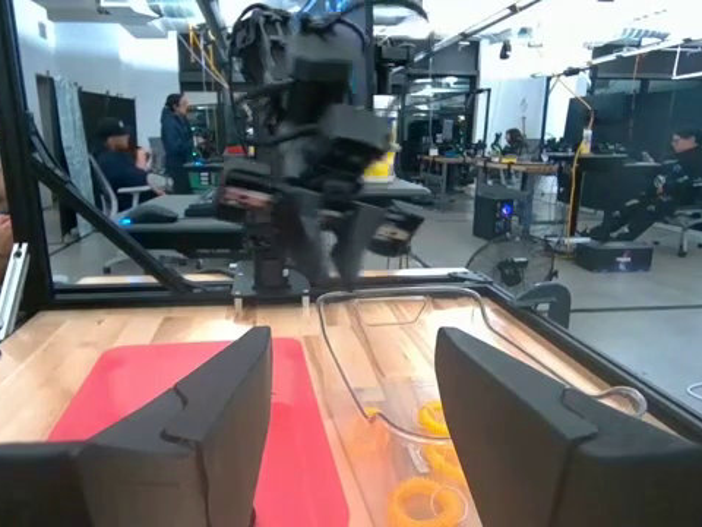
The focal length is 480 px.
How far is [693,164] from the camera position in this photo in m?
4.025

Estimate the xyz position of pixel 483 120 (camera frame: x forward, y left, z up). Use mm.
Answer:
(5310, -1432, 1560)

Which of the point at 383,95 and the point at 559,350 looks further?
the point at 383,95

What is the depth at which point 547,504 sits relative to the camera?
6.7 centimetres

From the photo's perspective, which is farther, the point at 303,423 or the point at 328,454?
the point at 303,423

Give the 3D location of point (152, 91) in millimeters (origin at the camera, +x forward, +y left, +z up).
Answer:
(4764, 2065, 1788)

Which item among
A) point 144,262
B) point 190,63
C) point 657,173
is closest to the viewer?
point 144,262

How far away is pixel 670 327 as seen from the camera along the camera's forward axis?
297.3cm

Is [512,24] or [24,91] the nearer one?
[24,91]

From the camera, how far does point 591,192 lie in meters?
4.117

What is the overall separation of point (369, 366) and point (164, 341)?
267 millimetres

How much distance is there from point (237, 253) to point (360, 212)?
0.743 m

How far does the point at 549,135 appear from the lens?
5107 millimetres

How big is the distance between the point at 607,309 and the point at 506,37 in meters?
3.331

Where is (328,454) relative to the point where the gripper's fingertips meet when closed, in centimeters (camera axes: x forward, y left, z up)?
(28.4, 2.1, -14.0)

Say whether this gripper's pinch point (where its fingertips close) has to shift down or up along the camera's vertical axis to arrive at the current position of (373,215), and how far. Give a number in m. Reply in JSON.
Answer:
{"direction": "up", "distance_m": 0.058}

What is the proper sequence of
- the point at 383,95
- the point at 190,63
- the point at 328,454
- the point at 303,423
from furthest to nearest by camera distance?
the point at 190,63 → the point at 383,95 → the point at 303,423 → the point at 328,454

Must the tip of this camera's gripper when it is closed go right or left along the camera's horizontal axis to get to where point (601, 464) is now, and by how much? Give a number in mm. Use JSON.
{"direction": "right", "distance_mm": 28}

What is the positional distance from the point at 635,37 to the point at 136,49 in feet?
16.390

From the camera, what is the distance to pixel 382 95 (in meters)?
1.156

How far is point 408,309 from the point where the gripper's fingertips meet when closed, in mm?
641

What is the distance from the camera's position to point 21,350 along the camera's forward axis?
1.810 feet

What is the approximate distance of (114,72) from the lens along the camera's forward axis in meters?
4.660

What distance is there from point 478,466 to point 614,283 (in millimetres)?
4222

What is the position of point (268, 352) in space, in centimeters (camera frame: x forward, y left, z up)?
(9.1, 1.6, -1.7)

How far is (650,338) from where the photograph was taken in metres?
2.800

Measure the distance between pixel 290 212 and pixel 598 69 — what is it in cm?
560.3
